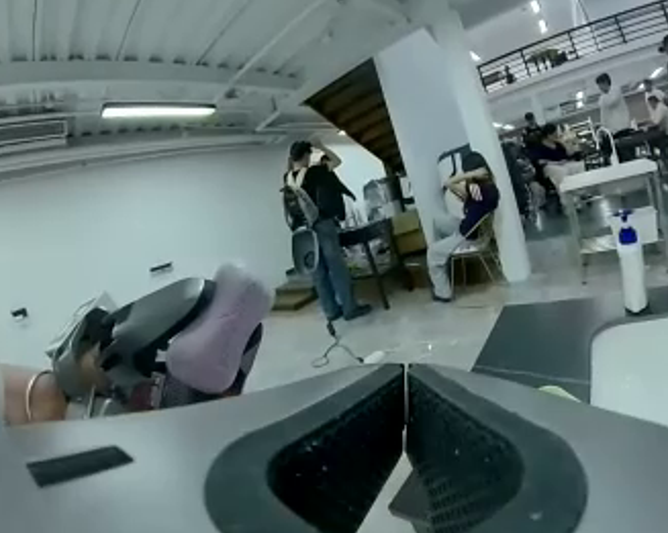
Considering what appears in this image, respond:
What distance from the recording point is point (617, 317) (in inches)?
14.93

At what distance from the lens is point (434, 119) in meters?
3.23

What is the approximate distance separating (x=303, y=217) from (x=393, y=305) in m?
1.25

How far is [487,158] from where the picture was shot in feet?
7.41

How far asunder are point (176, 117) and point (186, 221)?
1403 millimetres

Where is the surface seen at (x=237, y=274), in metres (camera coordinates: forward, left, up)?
(0.215, 0.066, -0.006)

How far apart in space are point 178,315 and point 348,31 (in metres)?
3.50

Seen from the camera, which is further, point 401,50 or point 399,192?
point 399,192

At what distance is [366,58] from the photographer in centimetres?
288.5

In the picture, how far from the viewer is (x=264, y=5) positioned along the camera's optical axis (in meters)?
2.04

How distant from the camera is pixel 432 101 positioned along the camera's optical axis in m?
3.23

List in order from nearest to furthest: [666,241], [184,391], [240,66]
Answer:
[184,391], [666,241], [240,66]

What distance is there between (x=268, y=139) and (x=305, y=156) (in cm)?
237.3

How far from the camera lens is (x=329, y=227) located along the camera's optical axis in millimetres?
2965

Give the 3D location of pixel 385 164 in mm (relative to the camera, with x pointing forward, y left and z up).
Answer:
(4942, -826, 1717)

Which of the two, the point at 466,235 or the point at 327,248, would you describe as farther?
the point at 327,248

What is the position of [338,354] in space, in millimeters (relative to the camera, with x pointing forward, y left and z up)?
(2528, -20, -712)

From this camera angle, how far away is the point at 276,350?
3073 mm

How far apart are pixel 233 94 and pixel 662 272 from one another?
13.417 ft

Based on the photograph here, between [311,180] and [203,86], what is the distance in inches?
64.31

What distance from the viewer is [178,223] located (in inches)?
163.02

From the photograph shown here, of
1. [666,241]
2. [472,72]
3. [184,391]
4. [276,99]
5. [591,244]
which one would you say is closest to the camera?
[184,391]

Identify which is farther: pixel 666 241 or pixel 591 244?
pixel 591 244
